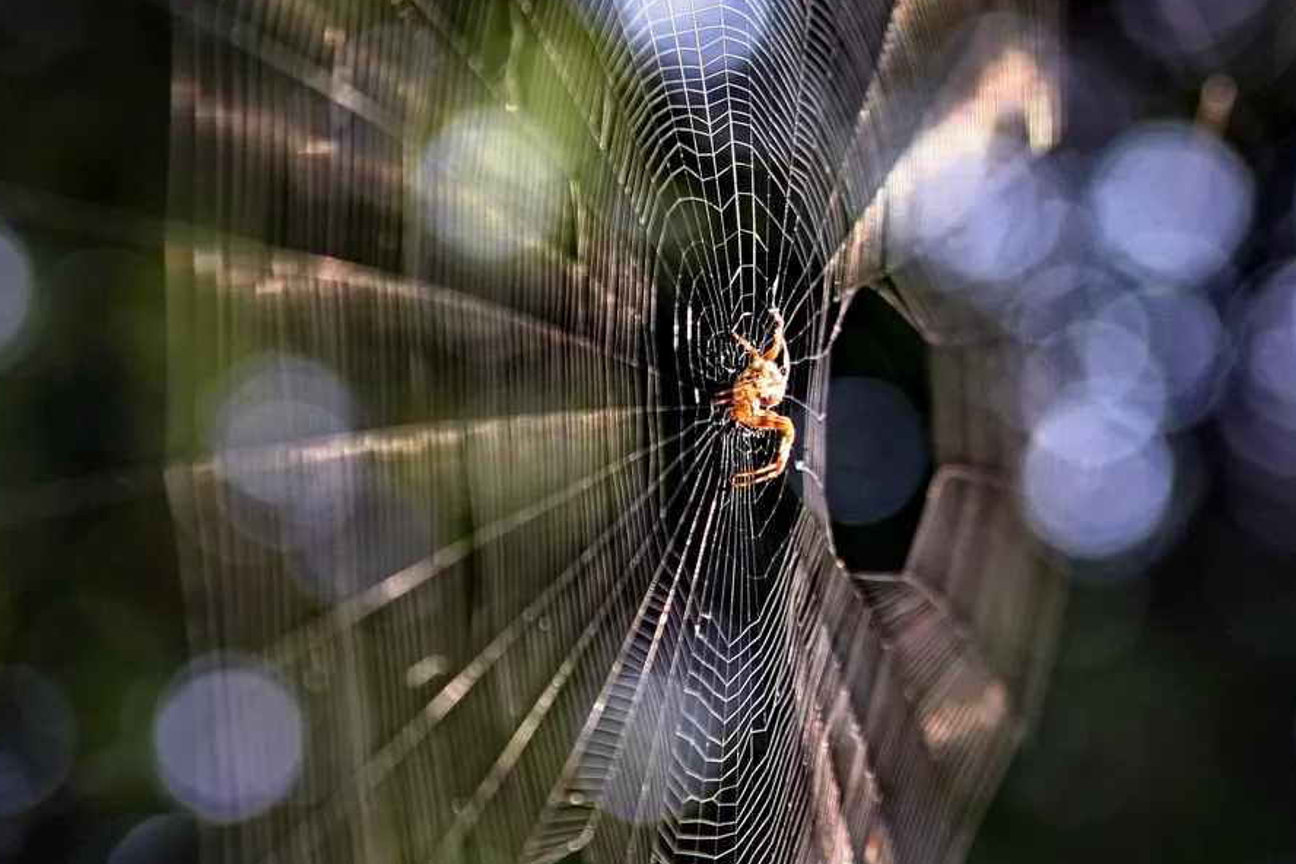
Longest side of the orange spider at (762, 400) — how long?
Answer:
Probably 1.9 cm.
I'm about to grab the orange spider at (762, 400). How wide is it?
Answer:
That'd be about 0.8 cm.
how far away is the orange spider at (762, 400) from the camera in this shot
Answer:
Roughly 16.8 cm from the viewpoint.
